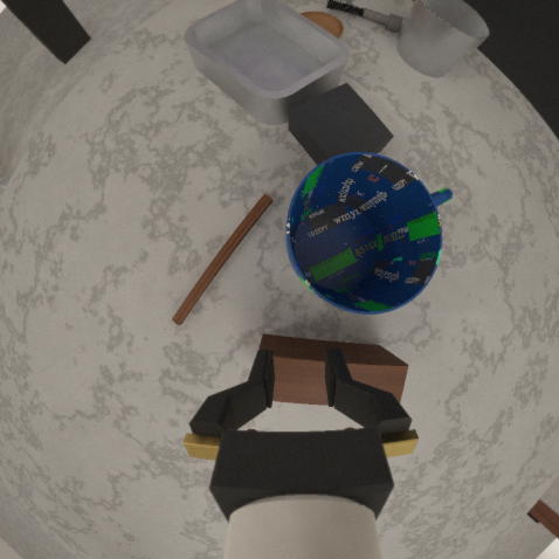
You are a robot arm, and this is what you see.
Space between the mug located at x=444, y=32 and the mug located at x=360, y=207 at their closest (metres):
0.172 metres
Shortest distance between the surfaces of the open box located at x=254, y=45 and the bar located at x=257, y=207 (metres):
0.072 metres
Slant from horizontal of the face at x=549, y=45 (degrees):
90°
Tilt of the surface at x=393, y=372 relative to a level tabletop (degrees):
0°
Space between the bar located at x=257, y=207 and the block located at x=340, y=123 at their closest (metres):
0.052 metres
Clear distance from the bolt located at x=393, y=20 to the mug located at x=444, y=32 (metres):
0.006 metres
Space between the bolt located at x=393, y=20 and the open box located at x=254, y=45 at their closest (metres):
0.071 metres
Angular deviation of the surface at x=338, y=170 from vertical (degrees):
1°
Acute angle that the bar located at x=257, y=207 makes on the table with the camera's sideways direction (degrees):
53°
